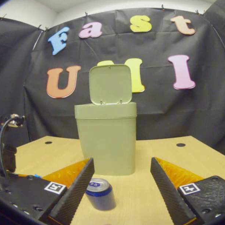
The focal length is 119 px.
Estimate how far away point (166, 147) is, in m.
0.62
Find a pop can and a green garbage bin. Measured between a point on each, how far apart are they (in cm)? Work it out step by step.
Pop can: pixel (100, 193), depth ≈ 17.2 cm
Green garbage bin: pixel (107, 142), depth ≈ 34.9 cm
Gap in the image plane ≈ 7.2 cm
Depth gap = 34.9 − 17.2 = 17.7 cm
Straight-line distance = √(gap in the image plane² + depth gap²) = √(7.2² + 17.7²) = 19.1 cm
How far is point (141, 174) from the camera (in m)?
0.38
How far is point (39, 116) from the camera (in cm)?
87.6
